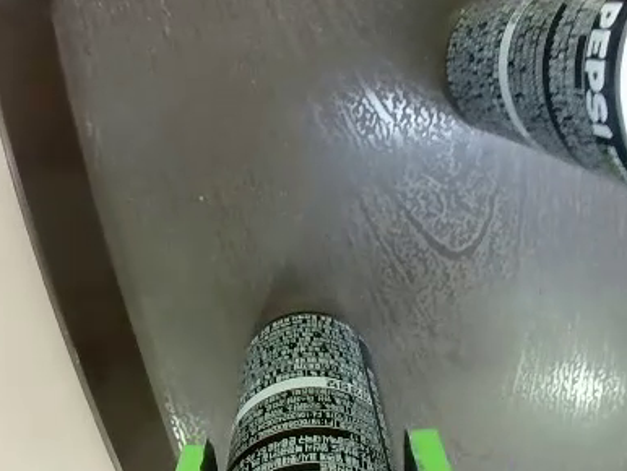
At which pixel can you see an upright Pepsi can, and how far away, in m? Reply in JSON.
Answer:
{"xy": [306, 413], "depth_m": 0.142}

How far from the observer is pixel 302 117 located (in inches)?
8.13

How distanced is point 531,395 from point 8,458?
254 millimetres

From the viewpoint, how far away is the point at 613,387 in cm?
25.4

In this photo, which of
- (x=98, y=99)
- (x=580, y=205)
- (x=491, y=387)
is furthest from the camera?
(x=491, y=387)

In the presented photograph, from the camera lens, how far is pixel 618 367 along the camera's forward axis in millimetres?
250

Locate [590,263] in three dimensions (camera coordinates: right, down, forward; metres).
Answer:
(0.118, 0.010, 0.232)

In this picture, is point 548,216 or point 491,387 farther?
point 491,387

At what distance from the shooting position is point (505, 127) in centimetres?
16.5

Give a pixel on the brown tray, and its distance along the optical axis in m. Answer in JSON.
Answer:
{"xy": [177, 137], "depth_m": 0.205}

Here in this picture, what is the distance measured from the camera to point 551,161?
21.7 centimetres

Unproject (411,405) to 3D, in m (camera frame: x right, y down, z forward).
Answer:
(0.044, 0.074, 0.248)

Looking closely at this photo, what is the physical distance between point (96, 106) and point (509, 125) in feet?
0.459

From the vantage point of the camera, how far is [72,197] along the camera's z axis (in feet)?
0.658

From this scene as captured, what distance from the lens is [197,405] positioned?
240 mm

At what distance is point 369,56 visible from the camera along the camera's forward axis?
0.660 feet

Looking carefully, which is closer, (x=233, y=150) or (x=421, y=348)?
(x=233, y=150)

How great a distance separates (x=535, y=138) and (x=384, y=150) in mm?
73

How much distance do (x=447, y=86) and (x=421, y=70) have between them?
0.037 feet
